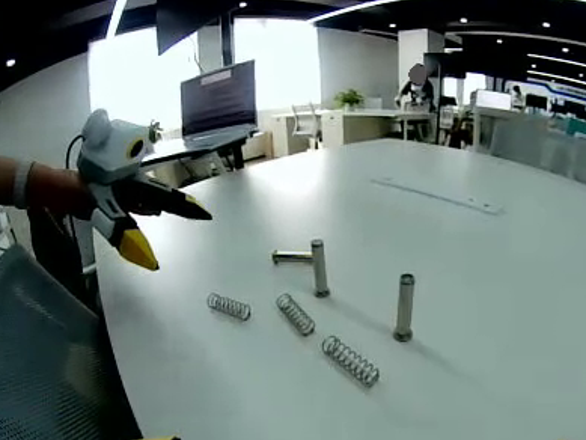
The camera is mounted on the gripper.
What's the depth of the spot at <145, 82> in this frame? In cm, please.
346

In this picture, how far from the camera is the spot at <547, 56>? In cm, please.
367

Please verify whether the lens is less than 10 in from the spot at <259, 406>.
Yes.

